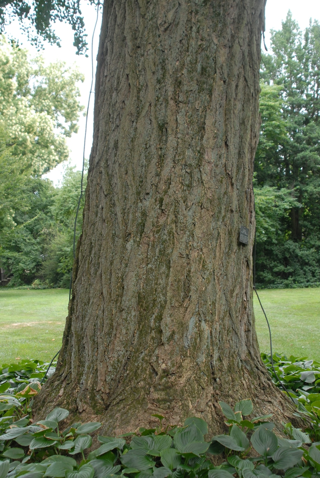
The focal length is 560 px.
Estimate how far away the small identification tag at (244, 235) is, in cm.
515.0
